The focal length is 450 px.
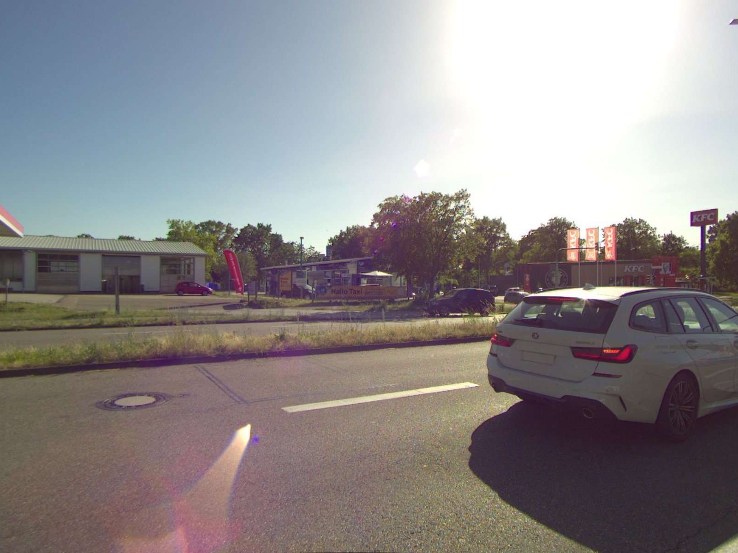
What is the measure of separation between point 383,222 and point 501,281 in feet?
174

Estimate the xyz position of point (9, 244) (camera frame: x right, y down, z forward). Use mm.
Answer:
(-36300, -3122, 44647)

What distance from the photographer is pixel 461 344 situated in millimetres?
10448

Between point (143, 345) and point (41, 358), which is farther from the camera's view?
point (143, 345)

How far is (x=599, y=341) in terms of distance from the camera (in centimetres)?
425

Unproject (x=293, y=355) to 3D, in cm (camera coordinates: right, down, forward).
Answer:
(-149, 150, 893)

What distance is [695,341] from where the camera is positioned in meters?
4.80

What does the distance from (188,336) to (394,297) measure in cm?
2985

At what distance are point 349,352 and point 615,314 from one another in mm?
5739

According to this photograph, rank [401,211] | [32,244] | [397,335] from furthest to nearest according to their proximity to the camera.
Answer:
1. [32,244]
2. [401,211]
3. [397,335]

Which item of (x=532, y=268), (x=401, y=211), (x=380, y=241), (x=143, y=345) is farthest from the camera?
(x=532, y=268)

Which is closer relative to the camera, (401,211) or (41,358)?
(41,358)

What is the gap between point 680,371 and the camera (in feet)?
15.0

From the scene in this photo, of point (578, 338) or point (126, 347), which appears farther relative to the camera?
point (126, 347)

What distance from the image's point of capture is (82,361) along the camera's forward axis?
23.6 feet

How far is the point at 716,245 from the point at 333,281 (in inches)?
2095

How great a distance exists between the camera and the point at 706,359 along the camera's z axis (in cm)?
482

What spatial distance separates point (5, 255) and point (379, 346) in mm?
50928

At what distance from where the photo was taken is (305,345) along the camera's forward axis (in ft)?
30.5

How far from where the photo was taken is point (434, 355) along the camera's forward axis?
8944mm

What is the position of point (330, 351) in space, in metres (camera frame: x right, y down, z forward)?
(-0.80, 1.48, 9.28)

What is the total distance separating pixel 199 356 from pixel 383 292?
1185 inches

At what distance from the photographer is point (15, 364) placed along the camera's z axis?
6.71 metres
